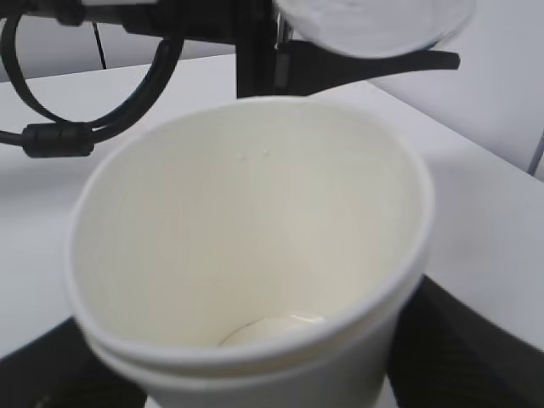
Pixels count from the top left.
camera to the cup at column 246, row 237 distance pls
I need it in centimeters. No need to be exact. Leave out the unit.
=> 13
camera to the spot at column 97, row 36 distance pls
I need it in centimeters. No need to be exact. Leave out the unit.
=> 63
camera to the spot at column 254, row 202 distance pls
I need it in centimeters. No need to be exact. Leave out the unit.
=> 13
camera to the spot at column 262, row 252 distance pls
I need it in centimeters. No need to be exact. Leave out the unit.
=> 14
